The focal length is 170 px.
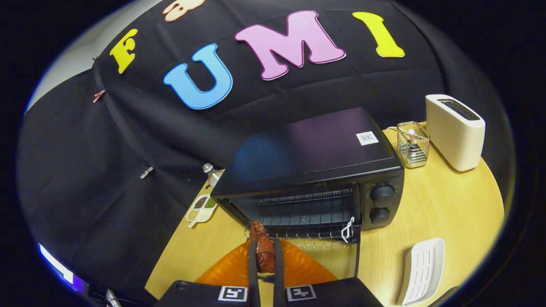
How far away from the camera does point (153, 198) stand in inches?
33.10

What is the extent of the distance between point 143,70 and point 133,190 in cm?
79.6

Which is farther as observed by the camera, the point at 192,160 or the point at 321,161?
the point at 192,160

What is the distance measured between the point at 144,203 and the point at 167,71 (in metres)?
0.862

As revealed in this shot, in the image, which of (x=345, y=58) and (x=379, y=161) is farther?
(x=345, y=58)

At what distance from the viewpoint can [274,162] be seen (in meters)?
0.293

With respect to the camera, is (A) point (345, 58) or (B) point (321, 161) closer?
(B) point (321, 161)

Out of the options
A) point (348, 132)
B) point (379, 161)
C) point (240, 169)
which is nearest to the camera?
point (379, 161)

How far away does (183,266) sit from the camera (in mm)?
376

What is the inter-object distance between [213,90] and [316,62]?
427 millimetres

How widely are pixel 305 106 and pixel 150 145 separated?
0.880 metres

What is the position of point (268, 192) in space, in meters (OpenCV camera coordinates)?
(-0.006, 0.064, 0.238)

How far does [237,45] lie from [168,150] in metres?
0.721

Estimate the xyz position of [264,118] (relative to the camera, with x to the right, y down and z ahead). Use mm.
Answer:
(-35, -172, 709)

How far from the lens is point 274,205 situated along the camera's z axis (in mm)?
420

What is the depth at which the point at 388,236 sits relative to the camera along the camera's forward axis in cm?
23.1

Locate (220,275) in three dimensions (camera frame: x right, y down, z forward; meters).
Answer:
(-0.028, 0.076, 0.067)

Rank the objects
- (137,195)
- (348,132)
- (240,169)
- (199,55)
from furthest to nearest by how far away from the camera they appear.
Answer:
(137,195) → (199,55) → (240,169) → (348,132)

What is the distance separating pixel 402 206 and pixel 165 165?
111.8cm

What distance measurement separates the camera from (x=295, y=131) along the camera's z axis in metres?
0.360

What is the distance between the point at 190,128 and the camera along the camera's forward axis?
2.491 feet

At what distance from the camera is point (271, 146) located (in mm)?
348

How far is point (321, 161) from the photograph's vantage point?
0.239m
